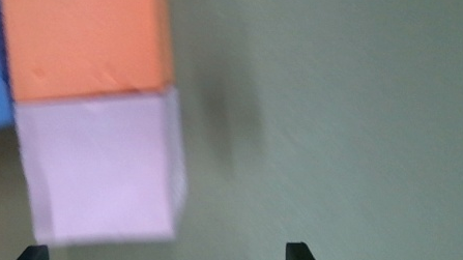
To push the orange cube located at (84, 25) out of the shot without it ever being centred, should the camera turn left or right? right
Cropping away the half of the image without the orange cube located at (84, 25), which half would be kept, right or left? left
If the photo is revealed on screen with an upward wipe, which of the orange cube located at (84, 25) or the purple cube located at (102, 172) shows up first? the purple cube
